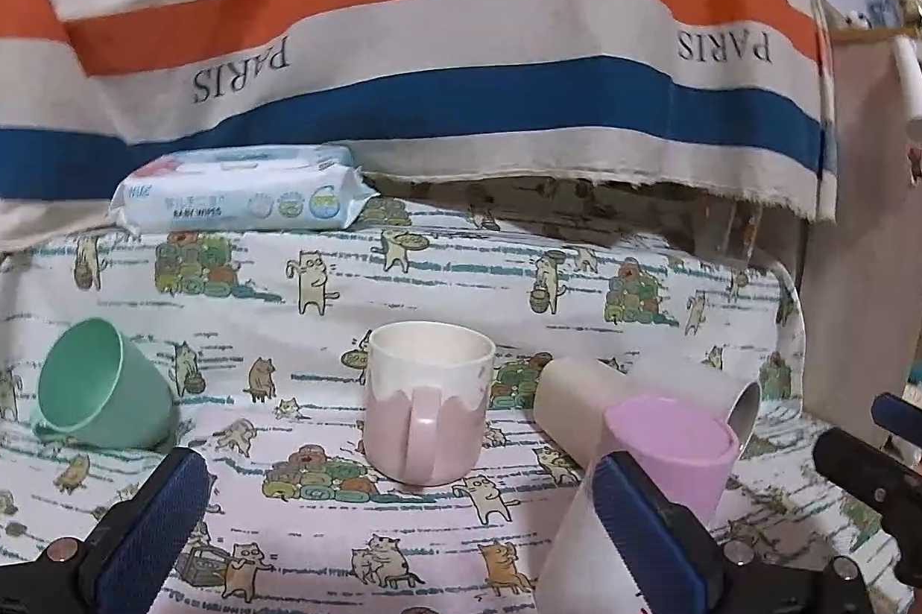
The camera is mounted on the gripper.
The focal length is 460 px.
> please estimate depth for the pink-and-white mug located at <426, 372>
Approx. 26.1 centimetres
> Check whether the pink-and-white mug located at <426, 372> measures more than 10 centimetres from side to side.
Nope
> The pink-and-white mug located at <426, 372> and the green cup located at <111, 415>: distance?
Approx. 21.2 centimetres
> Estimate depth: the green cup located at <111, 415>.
Approx. 26.1 centimetres
